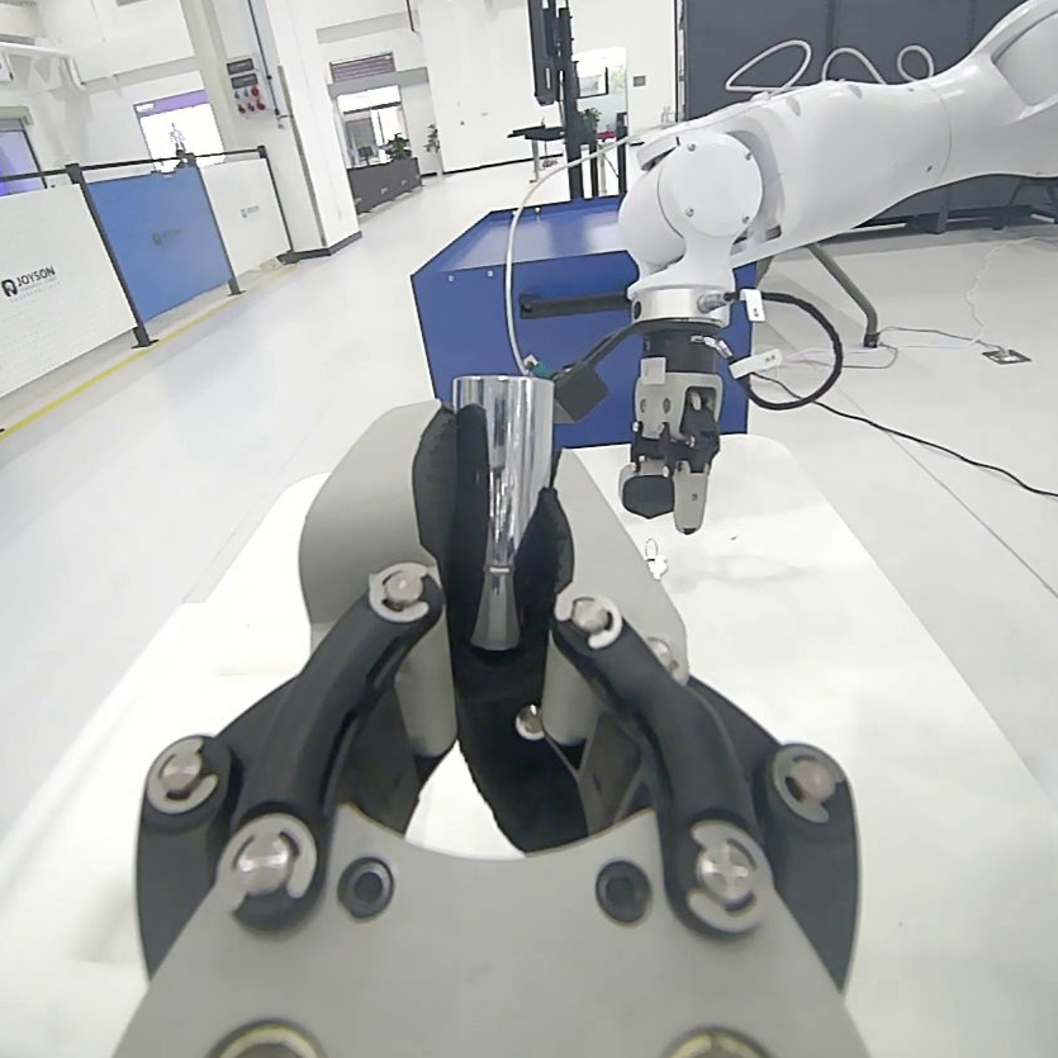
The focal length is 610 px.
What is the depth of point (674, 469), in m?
0.47
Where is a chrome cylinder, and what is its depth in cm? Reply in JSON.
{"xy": [518, 408], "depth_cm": 11.4}
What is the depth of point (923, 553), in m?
1.36
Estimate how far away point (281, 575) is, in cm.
59.1
